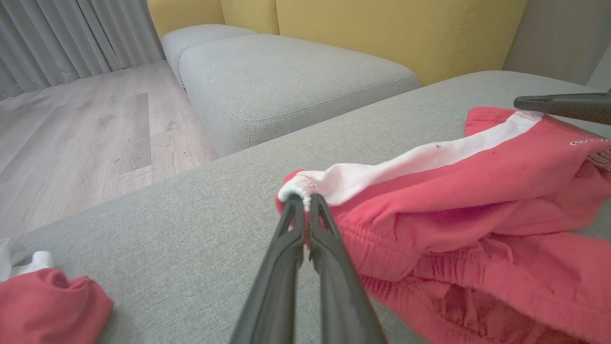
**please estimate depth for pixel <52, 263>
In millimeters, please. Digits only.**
190

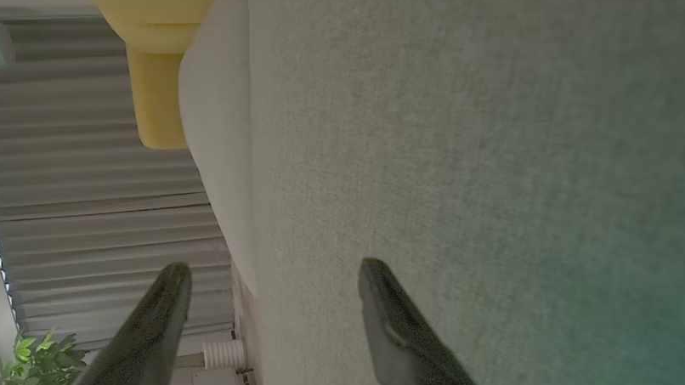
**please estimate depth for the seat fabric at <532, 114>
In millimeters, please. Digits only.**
106

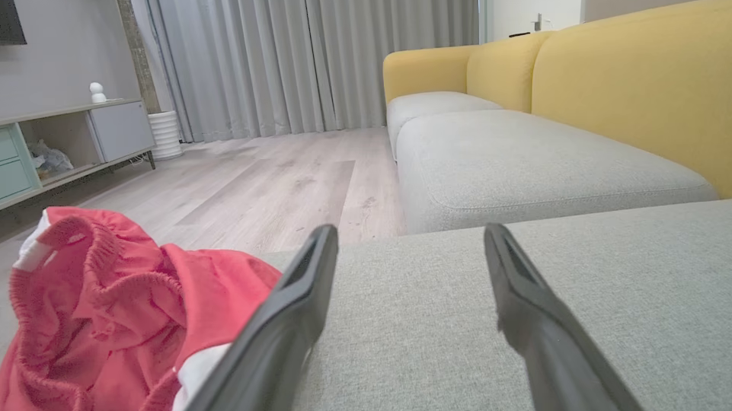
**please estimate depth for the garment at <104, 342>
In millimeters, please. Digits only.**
258

